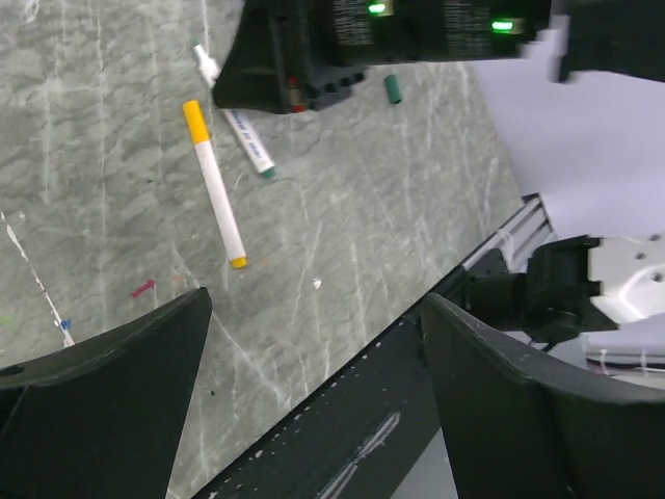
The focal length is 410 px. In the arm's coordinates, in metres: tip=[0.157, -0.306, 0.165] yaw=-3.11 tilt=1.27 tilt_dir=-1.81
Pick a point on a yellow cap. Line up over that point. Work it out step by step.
Yellow cap: at (190, 108)
Where the gripper would land: (166, 328)
Gap right in the image ≈ -0.008 m (as if seen from straight overhead; perspective puts the point's pixel right of the landing spot)
Gap up in the image ≈ 0.152 m
Image right, in the arm's axes = (cos(yaw), sin(yaw)) = (cos(-3.11), sin(-3.11)) = (-1.000, -0.032)
Image up, in the arm's axes = (-sin(yaw), cos(yaw)) = (0.032, -1.000)
Move = gap right × image right + gap up × image up = -0.008 × (-1.000, -0.032) + 0.152 × (0.032, -1.000) = (0.013, -0.152) m
Target = tip + move = (0.157, -0.306) + (0.013, -0.152) = (0.170, -0.458) m
Length of the move = √(0.013² + (-0.152)²) = 0.153 m
Lined up to begin with (within 0.02 m)? 0.153 ≥ 0.02, so no
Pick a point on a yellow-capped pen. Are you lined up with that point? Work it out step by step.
Yellow-capped pen: at (218, 194)
Where the gripper would land: (166, 328)
Gap right in the image ≈ 0.019 m
Gap up in the image ≈ 0.094 m
Image right, in the arm's axes = (cos(yaw), sin(yaw)) = (cos(-3.11), sin(-3.11)) = (-1.000, -0.032)
Image up, in the arm's axes = (-sin(yaw), cos(yaw)) = (0.032, -1.000)
Move = gap right × image right + gap up × image up = 0.019 × (-1.000, -0.032) + 0.094 × (0.032, -1.000) = (-0.016, -0.095) m
Target = tip + move = (0.157, -0.306) + (-0.016, -0.095) = (0.141, -0.401) m
Length of the move = √((-0.016)² + (-0.095)²) = 0.096 m
Lined up (within 0.02 m)? 0.096 ≥ 0.02, so no
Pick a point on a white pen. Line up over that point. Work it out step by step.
White pen: at (209, 68)
Where the gripper would land: (166, 328)
Gap right in the image ≈ 0.002 m
Gap up in the image ≈ 0.197 m
Image right, in the arm's axes = (cos(yaw), sin(yaw)) = (cos(-3.11), sin(-3.11)) = (-1.000, -0.032)
Image up, in the arm's axes = (-sin(yaw), cos(yaw)) = (0.032, -1.000)
Move = gap right × image right + gap up × image up = 0.002 × (-1.000, -0.032) + 0.197 × (0.032, -1.000) = (0.004, -0.197) m
Target = tip + move = (0.157, -0.306) + (0.004, -0.197) = (0.161, -0.503) m
Length of the move = √(0.004² + (-0.197)²) = 0.197 m
Lined up to begin with (within 0.02 m)? 0.197 ≥ 0.02, so no
